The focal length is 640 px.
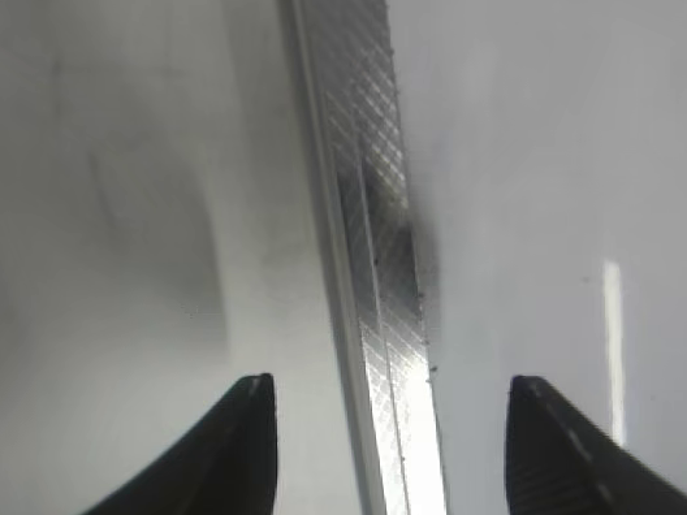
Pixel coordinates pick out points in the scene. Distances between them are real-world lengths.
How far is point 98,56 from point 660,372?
158mm

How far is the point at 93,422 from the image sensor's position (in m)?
0.14

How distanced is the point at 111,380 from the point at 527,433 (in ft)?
0.28

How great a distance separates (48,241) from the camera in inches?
5.08

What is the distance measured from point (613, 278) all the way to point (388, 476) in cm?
7.6

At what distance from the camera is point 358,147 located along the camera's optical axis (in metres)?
0.14

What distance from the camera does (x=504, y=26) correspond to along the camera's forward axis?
0.14 meters

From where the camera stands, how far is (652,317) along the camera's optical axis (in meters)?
0.17

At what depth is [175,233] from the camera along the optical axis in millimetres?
135

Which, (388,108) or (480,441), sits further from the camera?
(480,441)

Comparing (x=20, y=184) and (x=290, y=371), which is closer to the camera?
(x=20, y=184)

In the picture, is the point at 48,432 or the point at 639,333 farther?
the point at 639,333

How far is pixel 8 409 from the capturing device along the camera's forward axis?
0.441ft

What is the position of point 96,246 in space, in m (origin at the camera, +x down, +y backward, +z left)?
(-0.002, -0.131, 0.049)

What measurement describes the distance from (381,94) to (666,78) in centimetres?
7.3

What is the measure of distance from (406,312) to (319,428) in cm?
3.5

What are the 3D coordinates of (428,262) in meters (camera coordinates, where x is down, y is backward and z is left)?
(0.001, -0.148, -0.020)

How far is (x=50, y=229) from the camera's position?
0.13 metres

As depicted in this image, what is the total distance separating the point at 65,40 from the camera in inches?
4.79

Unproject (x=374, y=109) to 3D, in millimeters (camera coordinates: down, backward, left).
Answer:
(-31, -136, -7)

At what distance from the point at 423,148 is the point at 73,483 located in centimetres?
10.5
